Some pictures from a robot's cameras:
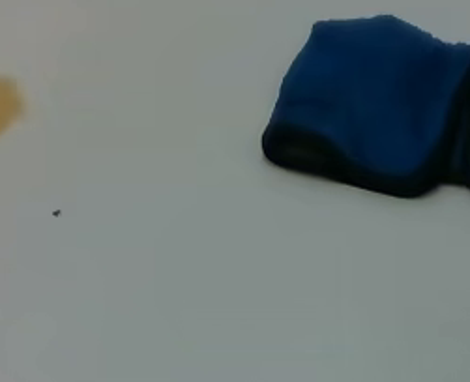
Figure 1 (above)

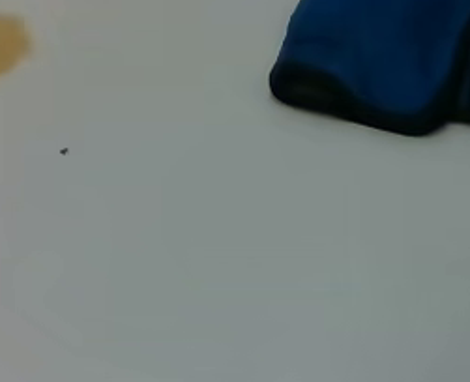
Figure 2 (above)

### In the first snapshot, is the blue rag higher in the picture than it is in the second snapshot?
no

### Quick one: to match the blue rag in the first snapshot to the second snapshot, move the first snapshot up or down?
up

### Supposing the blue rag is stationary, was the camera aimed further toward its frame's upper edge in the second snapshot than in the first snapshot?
no

